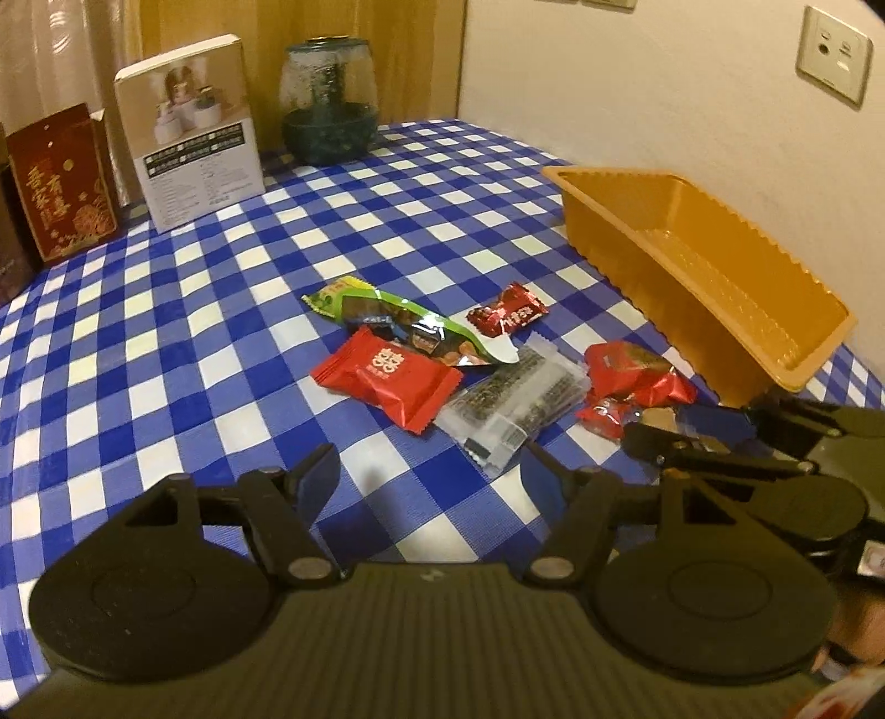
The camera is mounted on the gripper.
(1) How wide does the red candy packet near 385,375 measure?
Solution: approx. 1.4 inches
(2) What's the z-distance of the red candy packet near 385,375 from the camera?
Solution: approx. 8.4 inches
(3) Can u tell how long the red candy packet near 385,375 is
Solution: approx. 2.6 inches
